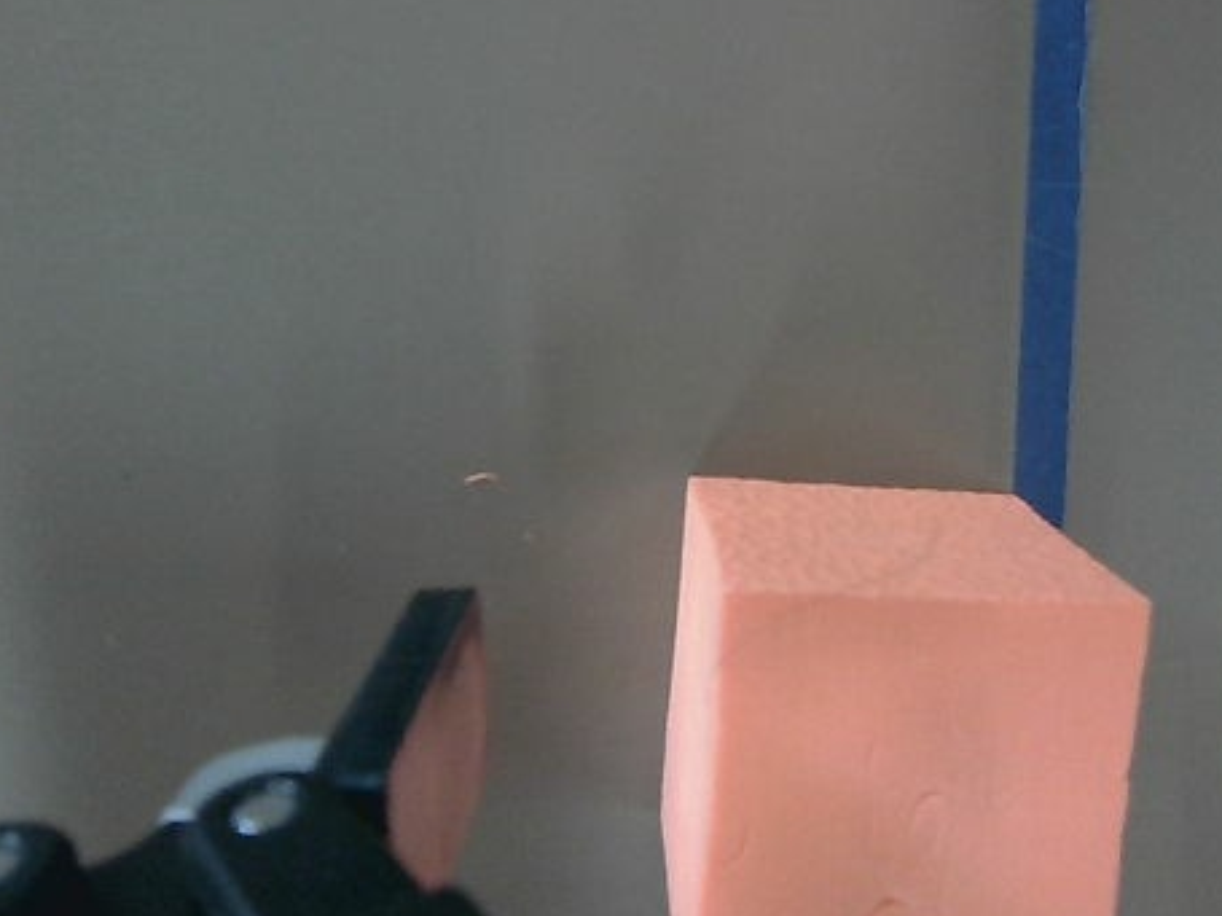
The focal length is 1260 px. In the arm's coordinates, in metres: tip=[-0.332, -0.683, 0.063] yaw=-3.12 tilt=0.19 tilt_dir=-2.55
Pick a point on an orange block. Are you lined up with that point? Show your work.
Orange block: pixel (909, 670)
Going straight down, the gripper lands at: (856, 623)
Offset right in the picture ≈ 0.007 m
Offset up in the picture ≈ -0.006 m
Picture right, in the arm's axes = (cos(yaw), sin(yaw)) = (cos(-3.12), sin(-3.12)) = (-1.000, -0.022)
Picture up, in the arm's axes = (-sin(yaw), cos(yaw)) = (0.022, -1.000)
Move = offset right · picture right + offset up · picture up = 0.007 · (-1.000, -0.022) + (-0.006) · (0.022, -1.000) = (-0.007, 0.006) m
New position = tip + move = (-0.332, -0.683) + (-0.007, 0.006) = (-0.339, -0.677) m
Length of the move = √((-0.007)² + 0.006²) = 0.009 m
Lined up (within 0.02 m)? 0.009 < 0.02, so yes
